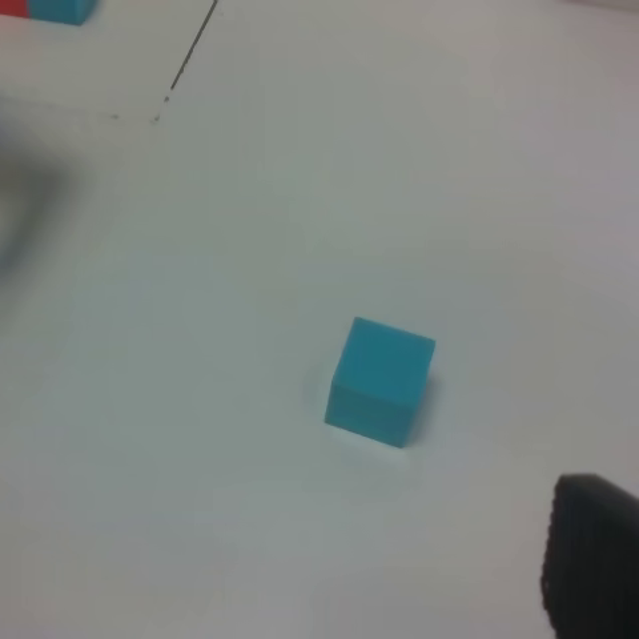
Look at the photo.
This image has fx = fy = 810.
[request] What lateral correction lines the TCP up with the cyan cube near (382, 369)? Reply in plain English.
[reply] 88 millimeters right, more or less.
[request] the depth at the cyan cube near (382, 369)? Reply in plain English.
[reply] The camera is 402 millimeters from the cyan cube near (382, 369).
